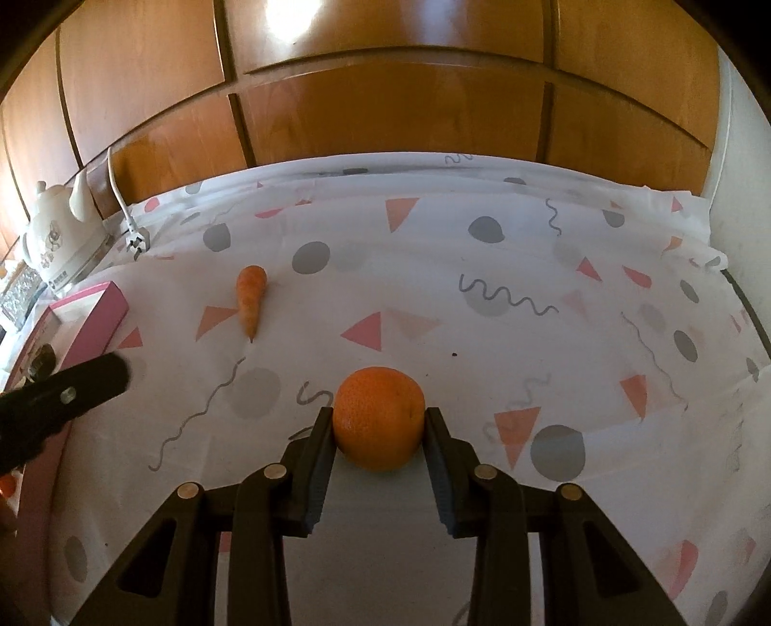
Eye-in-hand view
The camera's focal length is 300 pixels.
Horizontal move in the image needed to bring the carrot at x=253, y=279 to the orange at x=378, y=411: right.
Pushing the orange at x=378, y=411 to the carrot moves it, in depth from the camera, farther
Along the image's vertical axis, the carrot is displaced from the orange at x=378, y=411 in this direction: up.
